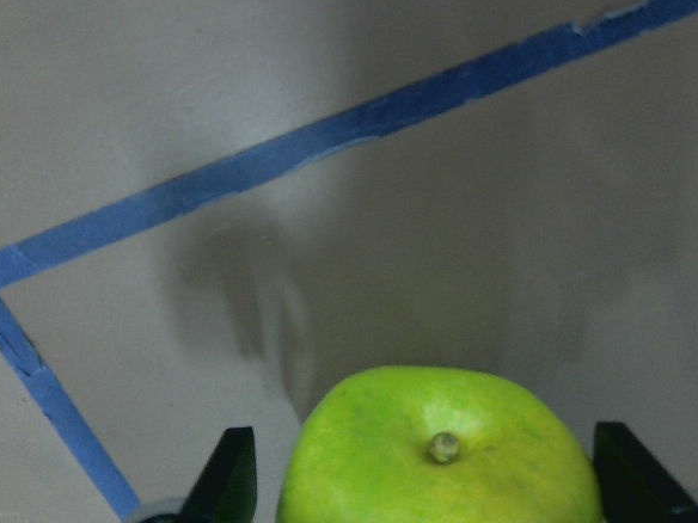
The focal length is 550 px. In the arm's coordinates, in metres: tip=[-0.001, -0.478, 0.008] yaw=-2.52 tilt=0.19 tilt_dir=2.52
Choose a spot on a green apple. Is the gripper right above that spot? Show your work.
Green apple: pixel (406, 444)
Spot straight below the gripper: (411, 396)
Error right in the picture ≈ -0.007 m
Error up in the picture ≈ 0.020 m, after correcting for the viewing angle (in raw pixels, the point is below the landing spot)
Picture right, in the arm's axes = (cos(yaw), sin(yaw)) = (cos(-2.52), sin(-2.52)) = (-0.813, -0.582)
Picture up, in the arm's axes = (-sin(yaw), cos(yaw)) = (0.582, -0.813)
Move = error right × picture right + error up × picture up = -0.007 × (-0.813, -0.582) + 0.020 × (0.582, -0.813) = (0.017, -0.012) m
New position = tip + move = (-0.001, -0.478) + (0.017, -0.012) = (0.016, -0.490) m
Length of the move = √(0.017² + (-0.012)²) = 0.021 m
Lined up (within 0.02 m)? 0.021 ≥ 0.02, so no
